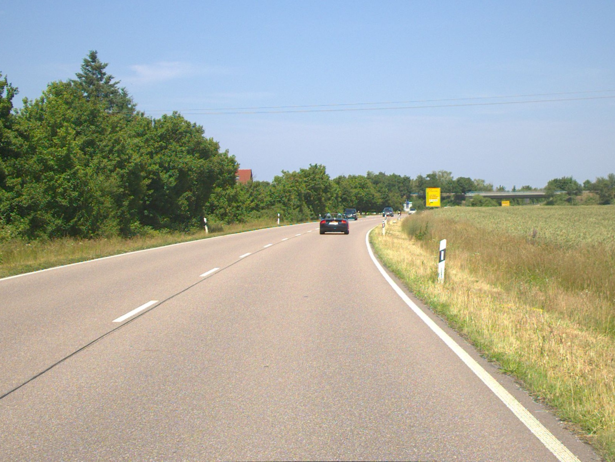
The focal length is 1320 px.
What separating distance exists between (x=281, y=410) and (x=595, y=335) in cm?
773

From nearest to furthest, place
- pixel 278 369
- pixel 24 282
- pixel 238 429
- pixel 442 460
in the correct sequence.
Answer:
pixel 442 460, pixel 238 429, pixel 278 369, pixel 24 282

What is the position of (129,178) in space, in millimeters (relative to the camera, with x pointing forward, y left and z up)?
(60552, 8156, 2402)

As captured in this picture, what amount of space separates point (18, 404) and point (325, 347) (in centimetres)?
485

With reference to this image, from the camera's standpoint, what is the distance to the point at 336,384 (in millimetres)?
11415

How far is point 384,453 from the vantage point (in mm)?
8230

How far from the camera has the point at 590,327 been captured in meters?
18.5

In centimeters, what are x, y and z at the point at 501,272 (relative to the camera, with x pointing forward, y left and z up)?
(3209, -474, -102)

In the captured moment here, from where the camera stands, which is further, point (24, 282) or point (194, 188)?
point (194, 188)

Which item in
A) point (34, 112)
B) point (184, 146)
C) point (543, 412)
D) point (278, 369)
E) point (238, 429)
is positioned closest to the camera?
point (238, 429)

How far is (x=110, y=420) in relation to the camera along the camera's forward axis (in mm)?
9468

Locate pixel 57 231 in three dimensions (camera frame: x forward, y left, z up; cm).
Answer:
(5219, 986, -4)

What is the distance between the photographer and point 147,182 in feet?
220

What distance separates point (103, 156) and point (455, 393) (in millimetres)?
55579

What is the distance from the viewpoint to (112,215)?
6030 centimetres

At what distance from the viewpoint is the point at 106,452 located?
8.22 metres

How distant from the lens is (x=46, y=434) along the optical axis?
8901mm

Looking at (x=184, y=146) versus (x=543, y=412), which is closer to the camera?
(x=543, y=412)

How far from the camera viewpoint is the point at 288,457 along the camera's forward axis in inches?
322

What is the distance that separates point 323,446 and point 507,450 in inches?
46.3

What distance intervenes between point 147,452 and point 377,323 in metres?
9.48

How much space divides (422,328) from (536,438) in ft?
25.9
